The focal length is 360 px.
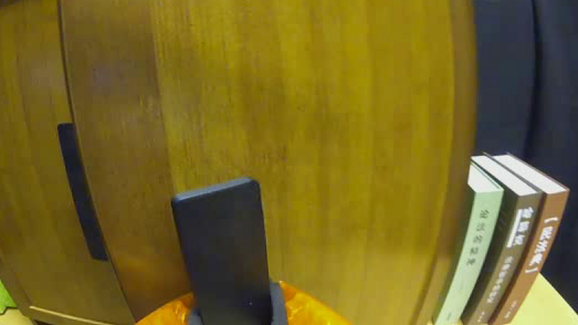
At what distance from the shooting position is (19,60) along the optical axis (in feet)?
0.790

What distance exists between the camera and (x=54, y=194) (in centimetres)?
29.3

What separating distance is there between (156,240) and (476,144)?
3.241 ft

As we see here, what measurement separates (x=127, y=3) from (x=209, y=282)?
11.4 cm

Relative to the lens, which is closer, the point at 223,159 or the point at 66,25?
the point at 66,25

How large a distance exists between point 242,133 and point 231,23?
0.053m

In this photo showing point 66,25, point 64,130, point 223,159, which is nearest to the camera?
point 66,25

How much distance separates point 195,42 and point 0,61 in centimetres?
26.4

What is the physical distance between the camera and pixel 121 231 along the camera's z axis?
12.3cm

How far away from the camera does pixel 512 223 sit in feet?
1.244

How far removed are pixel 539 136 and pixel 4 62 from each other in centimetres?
122.2

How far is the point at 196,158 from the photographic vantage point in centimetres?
13.8

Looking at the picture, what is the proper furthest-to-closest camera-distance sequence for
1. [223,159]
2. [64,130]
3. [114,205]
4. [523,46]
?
1. [523,46]
2. [64,130]
3. [223,159]
4. [114,205]

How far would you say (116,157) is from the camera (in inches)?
4.56

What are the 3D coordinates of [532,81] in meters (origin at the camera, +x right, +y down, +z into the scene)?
(0.753, -0.249, 0.868)

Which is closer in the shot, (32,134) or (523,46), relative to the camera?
(32,134)

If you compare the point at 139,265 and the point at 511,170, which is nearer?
the point at 139,265

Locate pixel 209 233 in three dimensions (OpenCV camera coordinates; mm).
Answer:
(-25, 26, 110)

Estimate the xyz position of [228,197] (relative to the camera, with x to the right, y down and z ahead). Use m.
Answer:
(-0.019, 0.013, 0.113)

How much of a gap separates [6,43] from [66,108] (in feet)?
0.336

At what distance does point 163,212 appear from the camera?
131mm

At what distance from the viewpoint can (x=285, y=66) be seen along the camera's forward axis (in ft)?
0.508

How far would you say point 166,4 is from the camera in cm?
11.5
